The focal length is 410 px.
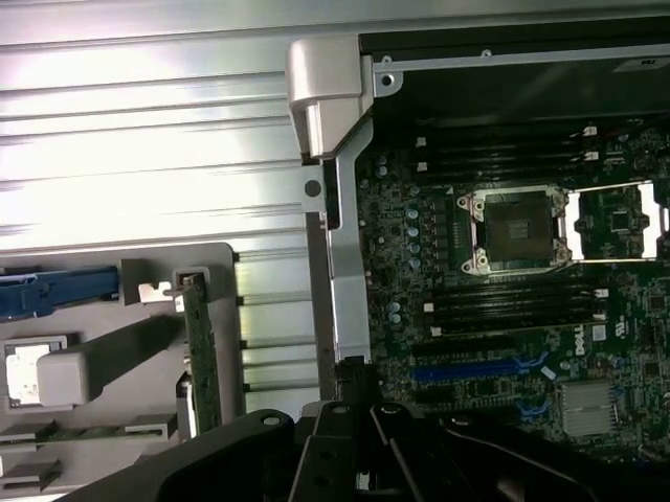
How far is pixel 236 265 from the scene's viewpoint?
0.37m

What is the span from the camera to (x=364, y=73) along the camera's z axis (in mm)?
202

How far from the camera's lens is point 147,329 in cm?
32.8

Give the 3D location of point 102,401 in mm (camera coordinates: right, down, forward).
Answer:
(-208, 130, 366)

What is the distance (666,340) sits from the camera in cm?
36.2

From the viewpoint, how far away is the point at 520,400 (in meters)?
0.36

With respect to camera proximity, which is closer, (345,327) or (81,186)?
(345,327)

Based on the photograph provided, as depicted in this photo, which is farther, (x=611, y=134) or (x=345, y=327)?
(x=611, y=134)

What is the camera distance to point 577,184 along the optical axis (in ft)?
1.16

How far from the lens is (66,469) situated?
36.7 cm

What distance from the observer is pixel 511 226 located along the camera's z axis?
0.35 metres

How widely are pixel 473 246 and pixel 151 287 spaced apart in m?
0.28

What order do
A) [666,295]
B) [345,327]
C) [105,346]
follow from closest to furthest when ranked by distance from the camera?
[345,327] < [105,346] < [666,295]

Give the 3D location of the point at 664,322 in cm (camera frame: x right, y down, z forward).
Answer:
(29.3, 5.9, 36.1)

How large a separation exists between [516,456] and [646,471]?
1.290 ft

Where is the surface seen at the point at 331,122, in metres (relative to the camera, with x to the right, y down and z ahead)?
(-0.001, -0.066, 0.204)

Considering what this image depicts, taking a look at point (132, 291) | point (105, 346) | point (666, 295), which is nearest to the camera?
point (105, 346)

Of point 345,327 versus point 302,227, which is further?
point 302,227

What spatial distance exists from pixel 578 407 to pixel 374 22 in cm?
38.2

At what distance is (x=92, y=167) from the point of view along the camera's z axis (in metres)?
0.37

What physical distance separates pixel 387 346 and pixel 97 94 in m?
0.34

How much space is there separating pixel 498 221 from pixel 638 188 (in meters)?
0.10

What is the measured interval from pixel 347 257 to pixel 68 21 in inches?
13.97
